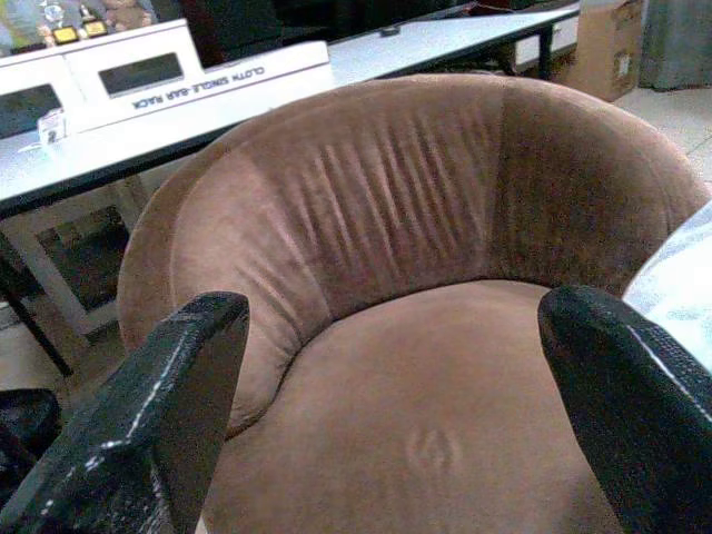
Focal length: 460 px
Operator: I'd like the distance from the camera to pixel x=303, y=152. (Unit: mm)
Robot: 774
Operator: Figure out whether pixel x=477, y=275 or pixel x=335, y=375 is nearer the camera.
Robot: pixel x=335, y=375
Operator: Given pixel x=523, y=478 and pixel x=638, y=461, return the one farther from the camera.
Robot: pixel x=523, y=478
